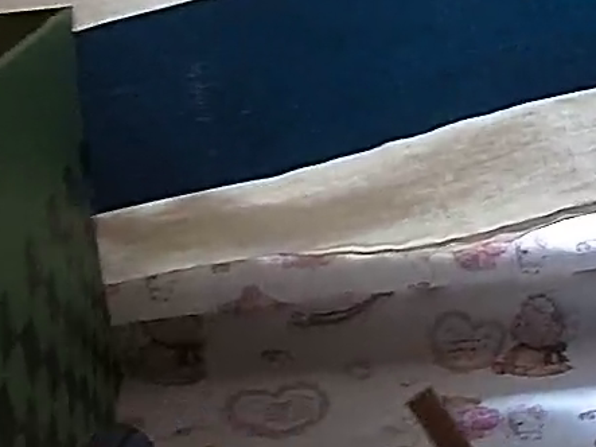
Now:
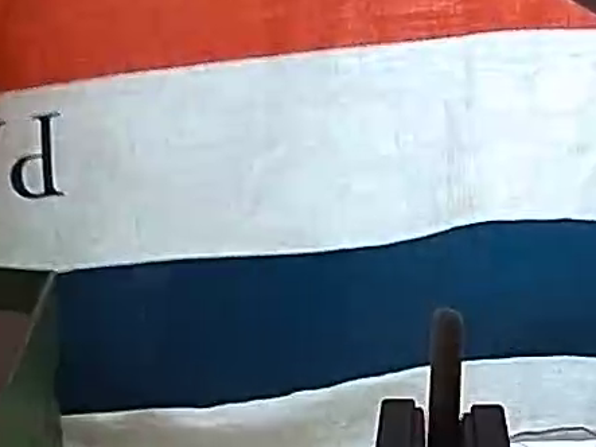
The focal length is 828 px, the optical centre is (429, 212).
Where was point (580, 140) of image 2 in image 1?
out of view
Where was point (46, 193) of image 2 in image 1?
out of view
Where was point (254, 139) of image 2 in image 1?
out of view
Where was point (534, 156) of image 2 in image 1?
out of view
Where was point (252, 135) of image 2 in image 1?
out of view
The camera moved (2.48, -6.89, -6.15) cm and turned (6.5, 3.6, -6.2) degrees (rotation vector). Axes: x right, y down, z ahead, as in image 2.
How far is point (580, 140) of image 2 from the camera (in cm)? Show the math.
Match in image 1: out of view, so can't triangulate
Depth by eye ~ 31.3 cm
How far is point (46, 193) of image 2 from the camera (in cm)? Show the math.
Match in image 1: out of view, so can't triangulate
Depth by eye ~ 30.4 cm
